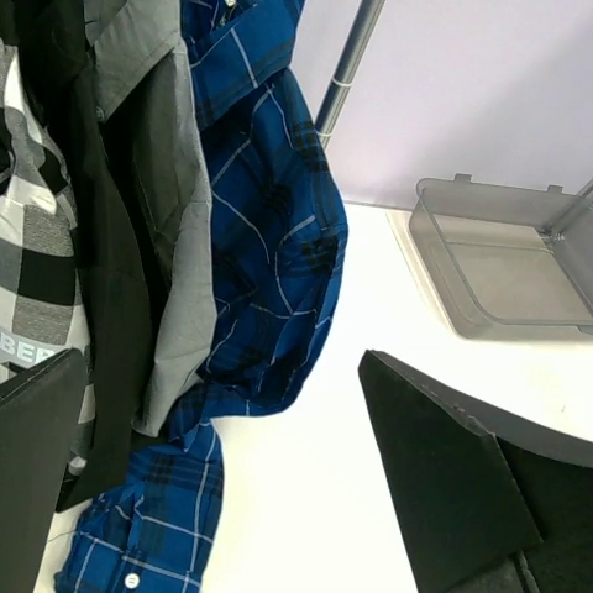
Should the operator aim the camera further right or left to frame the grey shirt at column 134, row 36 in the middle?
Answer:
left
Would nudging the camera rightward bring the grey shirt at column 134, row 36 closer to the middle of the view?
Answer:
no
